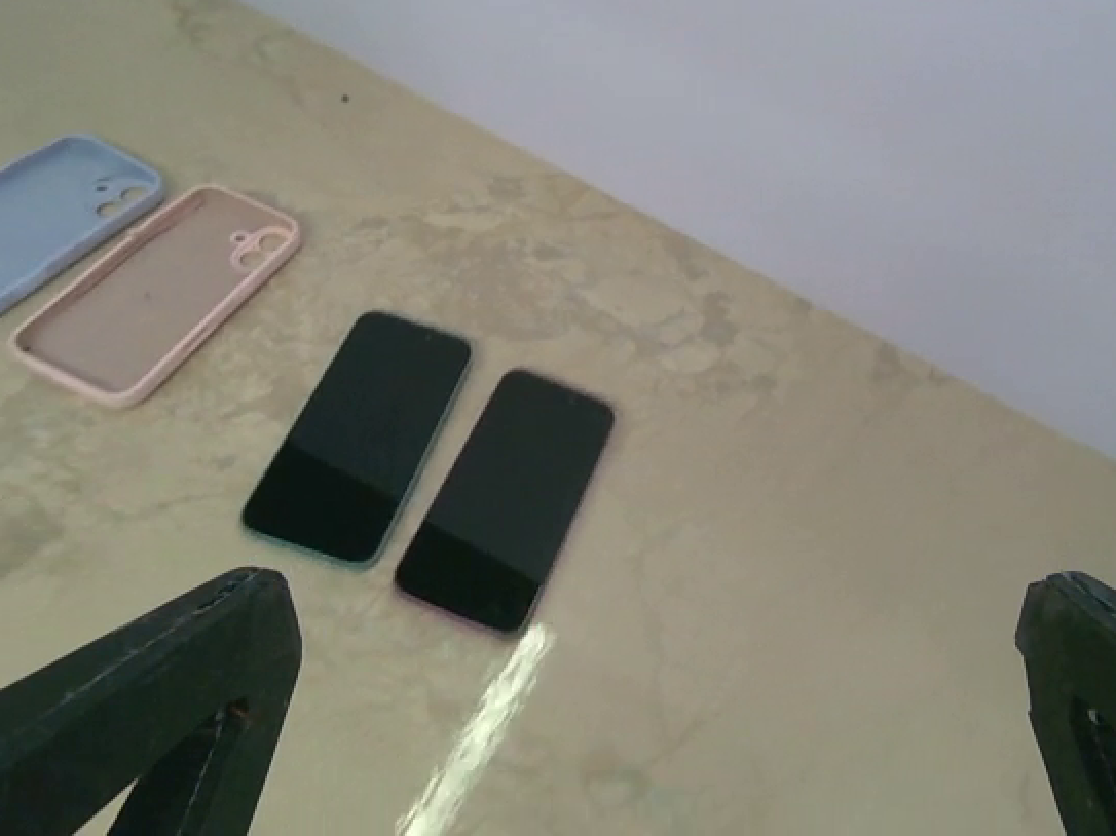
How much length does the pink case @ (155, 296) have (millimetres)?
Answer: 154 mm.
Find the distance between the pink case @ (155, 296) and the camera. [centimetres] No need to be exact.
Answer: 45 cm.
